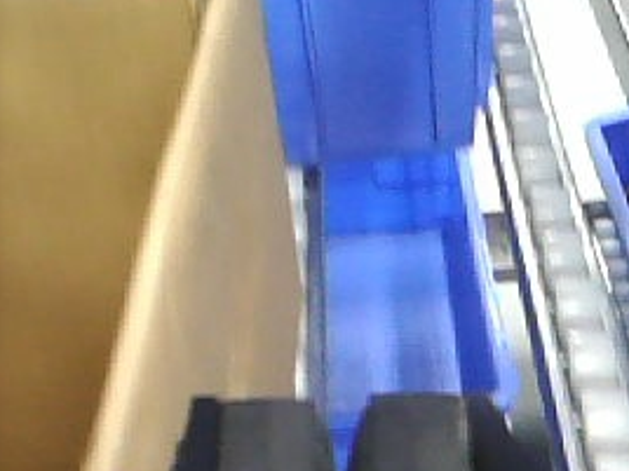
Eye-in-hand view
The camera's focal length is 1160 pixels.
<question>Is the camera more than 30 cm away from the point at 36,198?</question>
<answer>Yes.</answer>
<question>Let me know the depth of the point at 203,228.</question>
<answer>Maybe 28.0 cm.</answer>
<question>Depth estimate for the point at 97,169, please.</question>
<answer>37.9 cm, roughly.</answer>
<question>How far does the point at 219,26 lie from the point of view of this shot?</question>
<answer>Its depth is about 30.4 cm.</answer>
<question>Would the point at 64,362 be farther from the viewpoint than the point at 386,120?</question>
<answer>No.</answer>
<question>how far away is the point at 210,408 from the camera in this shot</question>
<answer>11.8 cm, roughly.</answer>
